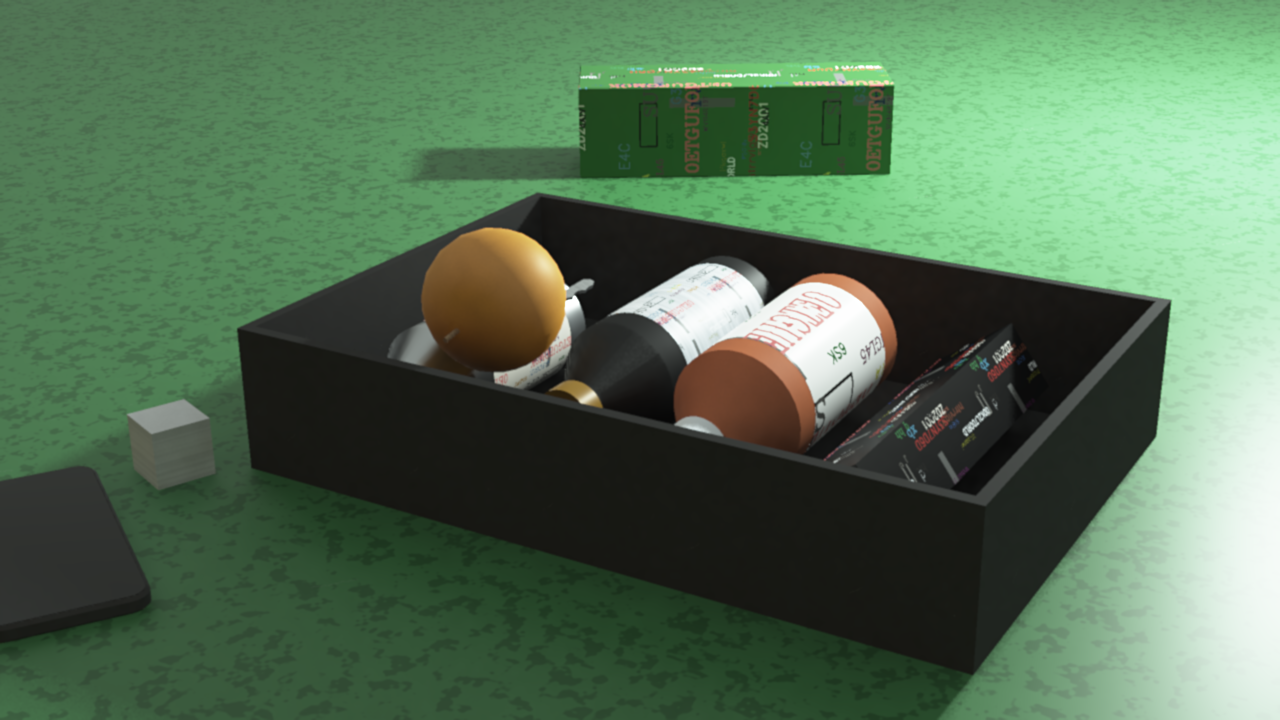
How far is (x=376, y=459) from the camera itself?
826 millimetres

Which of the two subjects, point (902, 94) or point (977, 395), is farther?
point (902, 94)

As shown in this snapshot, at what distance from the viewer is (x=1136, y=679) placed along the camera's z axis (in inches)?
27.11

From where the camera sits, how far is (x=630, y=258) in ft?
3.363

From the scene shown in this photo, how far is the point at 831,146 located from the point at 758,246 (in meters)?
0.382

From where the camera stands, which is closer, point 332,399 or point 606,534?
point 606,534

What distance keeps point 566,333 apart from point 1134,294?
11.62 inches

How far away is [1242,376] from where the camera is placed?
0.971m

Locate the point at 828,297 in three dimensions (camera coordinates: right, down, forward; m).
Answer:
(0.094, -0.031, 0.868)

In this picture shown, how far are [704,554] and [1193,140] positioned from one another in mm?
850

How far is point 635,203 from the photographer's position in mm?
1283

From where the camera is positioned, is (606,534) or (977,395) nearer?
(606,534)

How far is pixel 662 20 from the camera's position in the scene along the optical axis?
190.9 cm

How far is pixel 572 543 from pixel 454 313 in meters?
0.128

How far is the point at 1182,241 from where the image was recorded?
3.904 feet

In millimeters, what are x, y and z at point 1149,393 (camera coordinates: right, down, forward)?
(252, 17, 866)

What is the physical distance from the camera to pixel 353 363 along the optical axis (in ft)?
2.667
